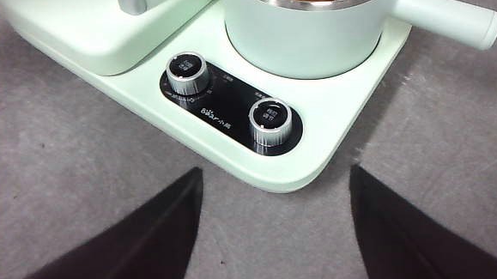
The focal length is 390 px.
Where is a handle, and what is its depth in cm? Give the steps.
Position in the image: (472, 25)
Edges: (440, 35), (453, 0)
Apparent size = sqrt((453 - 440)^2 + (35 - 0)^2) = 37 px
Actual size ≈ 2.8 cm
Distance from the camera = focal length * actual size / apparent size = 390 * 2.8 / 37 = 29.5 cm
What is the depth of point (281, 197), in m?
0.334
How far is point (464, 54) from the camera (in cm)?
43.9
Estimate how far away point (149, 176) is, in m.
0.345
